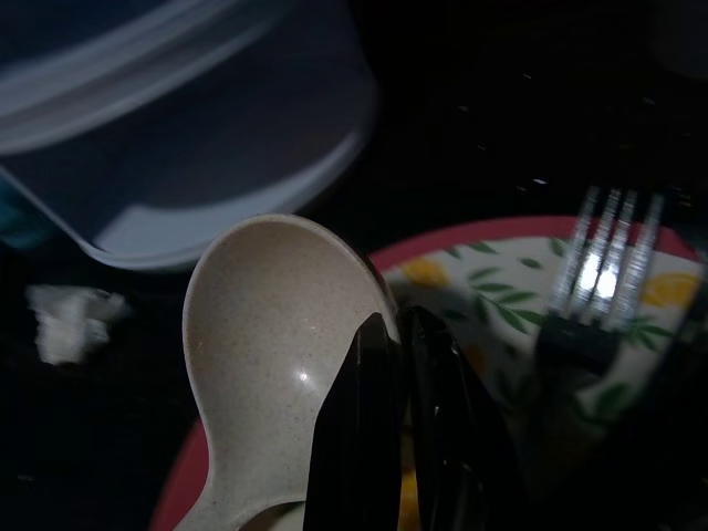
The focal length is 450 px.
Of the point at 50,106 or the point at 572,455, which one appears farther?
the point at 50,106

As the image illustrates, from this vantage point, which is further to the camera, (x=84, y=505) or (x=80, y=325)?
(x=80, y=325)

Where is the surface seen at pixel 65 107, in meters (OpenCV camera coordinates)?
(-0.107, -0.057, 0.163)

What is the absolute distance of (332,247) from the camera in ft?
0.384

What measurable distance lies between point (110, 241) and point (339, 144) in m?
0.145

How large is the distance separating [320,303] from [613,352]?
88 millimetres

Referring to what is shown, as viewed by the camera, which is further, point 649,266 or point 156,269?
point 156,269

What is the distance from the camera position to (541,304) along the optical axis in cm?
15.4

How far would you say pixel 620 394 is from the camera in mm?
126

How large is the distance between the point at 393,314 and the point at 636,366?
79mm

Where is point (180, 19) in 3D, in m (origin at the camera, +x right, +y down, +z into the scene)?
(-0.062, -0.084, 0.155)

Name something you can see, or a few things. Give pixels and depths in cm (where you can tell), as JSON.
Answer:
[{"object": "beige spoon", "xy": [278, 311], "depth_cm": 14.2}, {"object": "fork", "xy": [603, 278], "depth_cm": 14.9}, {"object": "translucent tub", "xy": [167, 123]}]

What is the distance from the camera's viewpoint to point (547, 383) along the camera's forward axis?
135mm

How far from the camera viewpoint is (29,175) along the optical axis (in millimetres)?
256

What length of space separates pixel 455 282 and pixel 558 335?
40mm

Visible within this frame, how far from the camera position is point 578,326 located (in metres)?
0.143

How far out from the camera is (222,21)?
16.0 cm

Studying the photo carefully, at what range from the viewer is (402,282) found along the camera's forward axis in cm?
17.6
